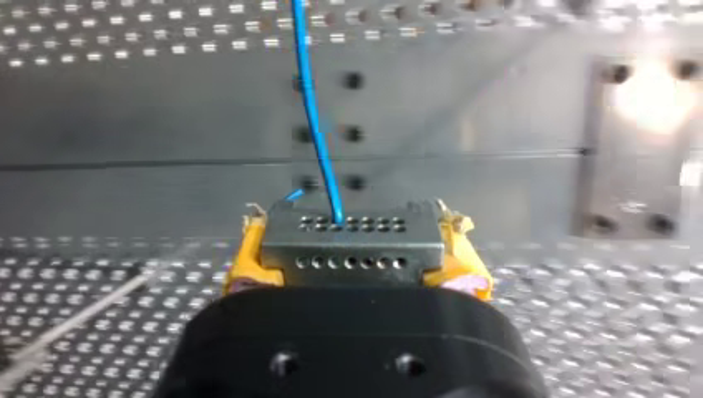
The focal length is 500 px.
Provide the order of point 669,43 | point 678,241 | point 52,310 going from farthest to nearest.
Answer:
point 52,310 → point 678,241 → point 669,43

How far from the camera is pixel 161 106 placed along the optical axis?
0.319 metres

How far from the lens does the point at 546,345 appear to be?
0.310m

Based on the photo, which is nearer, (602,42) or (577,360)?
(602,42)

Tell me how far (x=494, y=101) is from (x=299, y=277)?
0.644 ft

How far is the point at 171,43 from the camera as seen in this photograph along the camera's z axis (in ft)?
1.004

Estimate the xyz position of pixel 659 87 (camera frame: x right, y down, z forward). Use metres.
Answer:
(0.159, -0.060, 0.256)

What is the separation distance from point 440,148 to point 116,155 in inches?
8.42

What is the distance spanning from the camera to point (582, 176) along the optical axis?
27.7cm

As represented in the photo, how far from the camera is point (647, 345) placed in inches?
11.71

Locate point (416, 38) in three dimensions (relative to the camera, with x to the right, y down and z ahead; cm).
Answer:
(3.7, -9.2, 27.6)

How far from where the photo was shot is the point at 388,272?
11.9 cm

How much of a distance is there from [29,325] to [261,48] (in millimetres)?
289

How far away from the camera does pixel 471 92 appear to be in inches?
10.94

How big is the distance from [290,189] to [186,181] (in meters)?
0.072

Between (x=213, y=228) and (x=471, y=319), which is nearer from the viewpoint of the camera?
(x=471, y=319)

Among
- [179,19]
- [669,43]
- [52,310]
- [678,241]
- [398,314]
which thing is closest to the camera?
[398,314]

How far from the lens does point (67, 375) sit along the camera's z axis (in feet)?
1.297

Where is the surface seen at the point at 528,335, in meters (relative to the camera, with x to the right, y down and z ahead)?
(0.111, 0.082, 0.311)

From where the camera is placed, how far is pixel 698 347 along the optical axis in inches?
11.48

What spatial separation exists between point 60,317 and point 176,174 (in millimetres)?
159

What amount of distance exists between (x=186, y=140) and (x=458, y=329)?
0.913 ft

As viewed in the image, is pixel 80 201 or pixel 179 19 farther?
pixel 80 201
